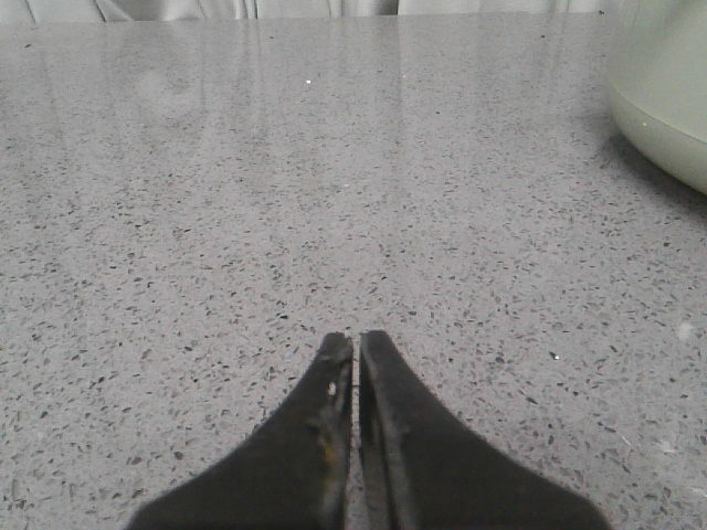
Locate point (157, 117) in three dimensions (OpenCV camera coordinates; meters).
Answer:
(-0.129, -0.082, 0.357)

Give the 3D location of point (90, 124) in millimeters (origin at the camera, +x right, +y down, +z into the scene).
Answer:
(-168, -76, 350)

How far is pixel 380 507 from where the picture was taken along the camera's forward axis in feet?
0.27

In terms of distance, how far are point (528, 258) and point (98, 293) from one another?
0.17 metres

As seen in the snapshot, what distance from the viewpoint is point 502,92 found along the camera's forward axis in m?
0.39

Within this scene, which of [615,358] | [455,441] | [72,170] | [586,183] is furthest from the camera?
[72,170]

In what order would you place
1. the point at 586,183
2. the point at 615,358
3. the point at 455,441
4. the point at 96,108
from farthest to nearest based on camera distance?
the point at 96,108 → the point at 586,183 → the point at 615,358 → the point at 455,441

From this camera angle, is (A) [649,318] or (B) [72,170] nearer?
(A) [649,318]

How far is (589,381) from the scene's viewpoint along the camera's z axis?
6.72 inches

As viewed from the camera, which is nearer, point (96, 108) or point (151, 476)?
point (151, 476)

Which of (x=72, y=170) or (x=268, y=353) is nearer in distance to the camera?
(x=268, y=353)

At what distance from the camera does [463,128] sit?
1.103 feet

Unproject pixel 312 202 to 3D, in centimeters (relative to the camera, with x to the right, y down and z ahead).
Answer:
(-2.1, -2.0, 26.4)

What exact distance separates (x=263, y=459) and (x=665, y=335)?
166 mm

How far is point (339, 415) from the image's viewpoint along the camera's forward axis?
88mm

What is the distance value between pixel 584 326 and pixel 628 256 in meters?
0.05

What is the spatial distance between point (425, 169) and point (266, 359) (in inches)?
5.94

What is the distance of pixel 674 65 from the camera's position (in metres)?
0.23

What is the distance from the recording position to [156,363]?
17.9 centimetres

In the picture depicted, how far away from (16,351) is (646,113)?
265mm

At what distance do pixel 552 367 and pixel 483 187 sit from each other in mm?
119

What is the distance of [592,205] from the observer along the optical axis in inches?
10.11

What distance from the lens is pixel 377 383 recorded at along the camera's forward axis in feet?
0.30
